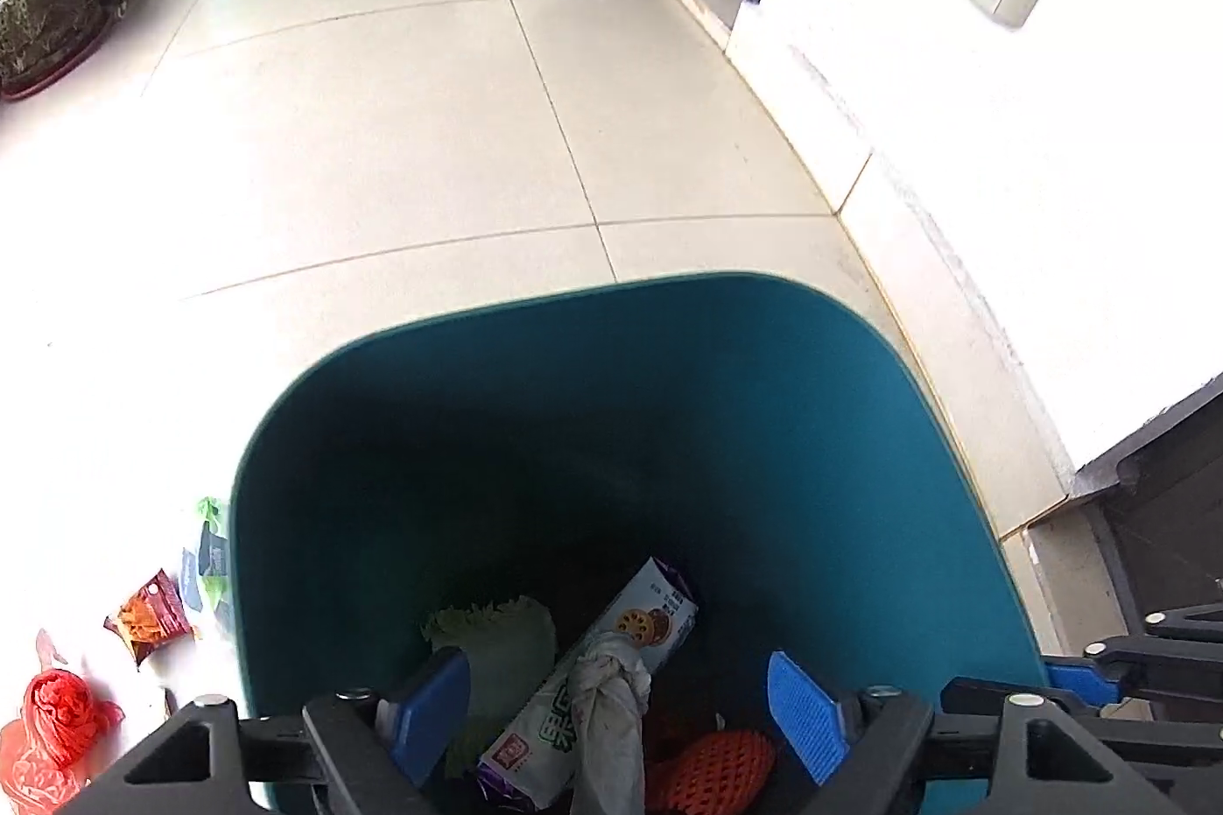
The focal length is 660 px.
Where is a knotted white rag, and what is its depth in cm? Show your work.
Pixel: (607, 734)
Endpoints: (576, 737), (642, 737)
Span in the image = 642 − 576 = 66 px
Actual span ≈ 3.3 cm
Distance from the camera = focal length × actual span / span in the image = 660 × 3.3 / 66 = 33.0 cm
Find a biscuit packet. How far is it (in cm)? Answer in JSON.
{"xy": [664, 606], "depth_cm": 39.1}
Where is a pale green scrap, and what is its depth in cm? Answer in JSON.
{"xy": [497, 633], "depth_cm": 40.3}
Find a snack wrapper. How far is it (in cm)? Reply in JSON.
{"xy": [151, 623], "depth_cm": 37.3}
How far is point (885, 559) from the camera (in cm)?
23.8
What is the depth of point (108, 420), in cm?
43.8
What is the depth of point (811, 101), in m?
0.645
